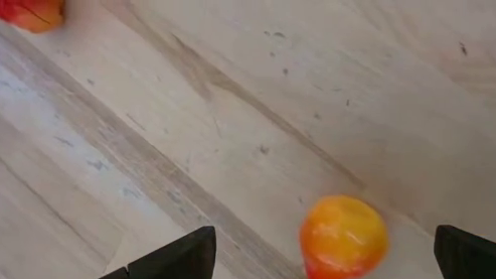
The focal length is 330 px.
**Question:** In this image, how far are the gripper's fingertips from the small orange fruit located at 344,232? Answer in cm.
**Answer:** around 0.7 centimetres

